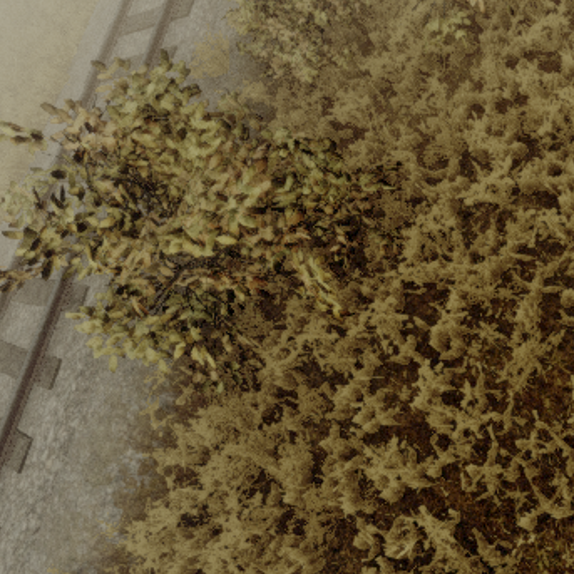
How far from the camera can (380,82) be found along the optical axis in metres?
6.59

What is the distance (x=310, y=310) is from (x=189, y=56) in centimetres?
491

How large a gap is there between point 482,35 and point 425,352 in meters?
3.68

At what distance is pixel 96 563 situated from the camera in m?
7.01

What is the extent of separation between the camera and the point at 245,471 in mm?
6085

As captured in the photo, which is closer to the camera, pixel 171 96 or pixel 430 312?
pixel 171 96

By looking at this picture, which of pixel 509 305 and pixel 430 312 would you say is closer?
pixel 509 305

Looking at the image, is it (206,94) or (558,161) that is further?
(206,94)

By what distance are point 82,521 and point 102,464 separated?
2.06 ft

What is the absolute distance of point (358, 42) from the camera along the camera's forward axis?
711 centimetres

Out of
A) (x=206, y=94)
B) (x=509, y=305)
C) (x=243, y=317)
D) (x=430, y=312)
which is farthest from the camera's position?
(x=206, y=94)

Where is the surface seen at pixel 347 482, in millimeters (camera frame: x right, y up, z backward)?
(619, -1827, -5543)

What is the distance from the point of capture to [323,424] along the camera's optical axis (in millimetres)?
6080

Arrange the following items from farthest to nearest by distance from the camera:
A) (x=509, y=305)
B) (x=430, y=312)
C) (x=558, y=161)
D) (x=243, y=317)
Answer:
1. (x=243, y=317)
2. (x=430, y=312)
3. (x=509, y=305)
4. (x=558, y=161)

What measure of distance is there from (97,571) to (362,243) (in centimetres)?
482

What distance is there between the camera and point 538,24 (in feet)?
16.0

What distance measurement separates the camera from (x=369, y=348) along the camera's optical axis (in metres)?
5.71

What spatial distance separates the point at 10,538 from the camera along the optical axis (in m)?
7.63

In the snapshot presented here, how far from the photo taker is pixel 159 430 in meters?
7.18

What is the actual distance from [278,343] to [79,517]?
10.8 ft

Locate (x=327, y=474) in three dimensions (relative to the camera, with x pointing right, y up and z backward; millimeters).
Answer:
(433, -1779, -5651)

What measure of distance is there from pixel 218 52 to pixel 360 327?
473cm

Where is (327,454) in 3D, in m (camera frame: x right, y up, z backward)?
(0.46, -1.68, -5.97)
